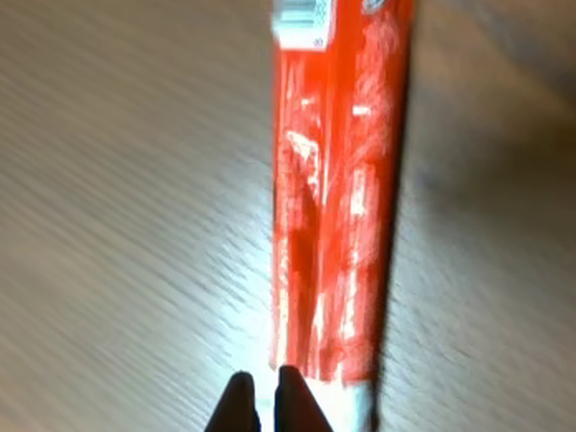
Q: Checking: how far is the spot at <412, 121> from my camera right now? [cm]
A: 12.8
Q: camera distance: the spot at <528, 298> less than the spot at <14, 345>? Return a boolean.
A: True
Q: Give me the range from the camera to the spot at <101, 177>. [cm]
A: 16.5
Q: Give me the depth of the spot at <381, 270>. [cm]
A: 13.8
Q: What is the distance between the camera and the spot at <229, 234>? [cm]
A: 15.3
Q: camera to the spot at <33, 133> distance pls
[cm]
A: 17.1
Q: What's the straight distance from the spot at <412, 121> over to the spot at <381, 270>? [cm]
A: 3.8
